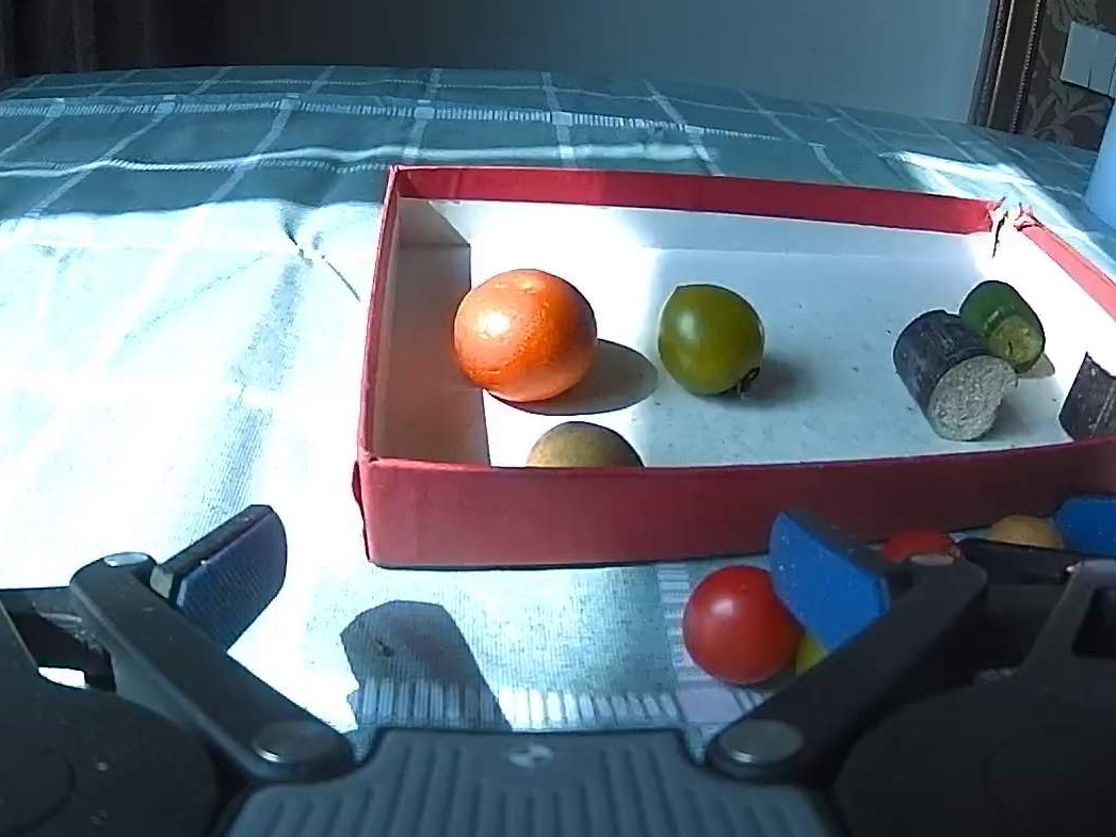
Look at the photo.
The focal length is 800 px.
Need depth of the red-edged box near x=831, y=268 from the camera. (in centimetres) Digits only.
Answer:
34.3
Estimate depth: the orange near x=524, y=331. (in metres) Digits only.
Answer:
0.225
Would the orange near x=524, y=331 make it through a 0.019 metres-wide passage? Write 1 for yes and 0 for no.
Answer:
0
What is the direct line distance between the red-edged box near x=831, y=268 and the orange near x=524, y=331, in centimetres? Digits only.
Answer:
18.3
